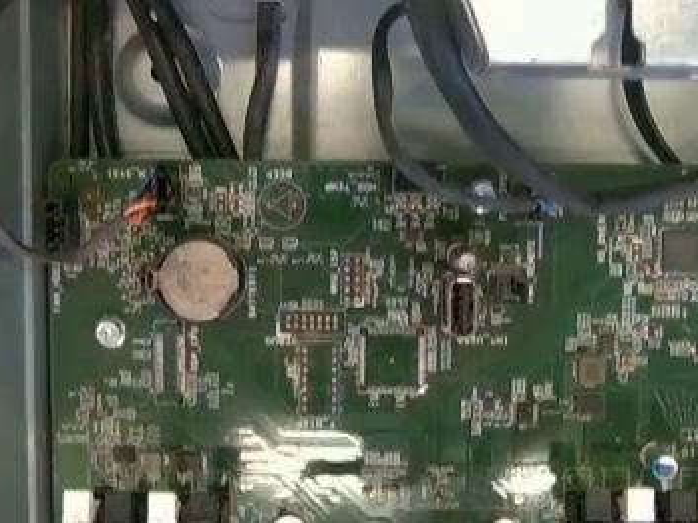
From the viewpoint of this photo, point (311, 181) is 20.0 cm away.
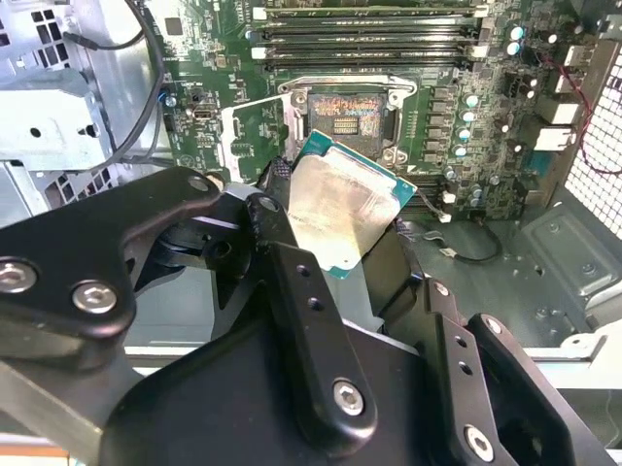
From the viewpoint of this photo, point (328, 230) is 14.5 cm away.
